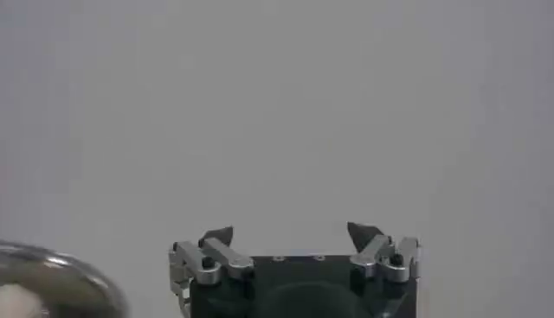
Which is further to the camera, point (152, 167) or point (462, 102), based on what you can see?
point (462, 102)

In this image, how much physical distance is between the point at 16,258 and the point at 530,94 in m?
0.769

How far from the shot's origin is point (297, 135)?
40.8 centimetres

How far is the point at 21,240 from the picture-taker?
1.172 ft

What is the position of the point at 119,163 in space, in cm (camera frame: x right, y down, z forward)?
(-20.8, 0.1, 36.6)

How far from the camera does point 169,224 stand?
387 mm

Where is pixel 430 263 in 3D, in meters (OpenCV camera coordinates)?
(0.253, 0.168, 0.466)

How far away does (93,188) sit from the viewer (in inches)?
14.37

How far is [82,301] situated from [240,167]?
260 millimetres

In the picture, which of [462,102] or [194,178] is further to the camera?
[462,102]

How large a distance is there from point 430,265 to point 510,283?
119 millimetres

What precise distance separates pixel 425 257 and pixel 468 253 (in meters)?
0.069

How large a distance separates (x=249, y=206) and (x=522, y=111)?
1.510 ft

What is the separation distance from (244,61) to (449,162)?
358 mm

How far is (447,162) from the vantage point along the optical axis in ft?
1.484

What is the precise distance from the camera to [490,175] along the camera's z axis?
463 mm

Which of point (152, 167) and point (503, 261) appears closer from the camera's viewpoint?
point (152, 167)

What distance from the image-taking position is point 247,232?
41.5cm

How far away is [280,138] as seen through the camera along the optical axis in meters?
0.405

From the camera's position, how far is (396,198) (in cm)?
44.8

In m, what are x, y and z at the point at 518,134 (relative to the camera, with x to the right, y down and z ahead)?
(0.393, -0.047, 0.456)
